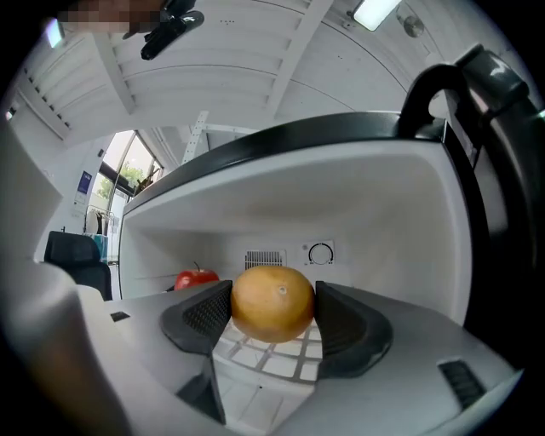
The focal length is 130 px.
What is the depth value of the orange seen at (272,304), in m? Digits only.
0.068

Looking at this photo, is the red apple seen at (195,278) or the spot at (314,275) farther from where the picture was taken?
spot at (314,275)

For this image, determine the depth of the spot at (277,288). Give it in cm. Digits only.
7.4

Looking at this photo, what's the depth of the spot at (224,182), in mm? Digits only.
69

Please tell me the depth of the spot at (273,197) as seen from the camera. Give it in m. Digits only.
0.084

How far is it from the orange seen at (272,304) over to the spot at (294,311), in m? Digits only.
0.015

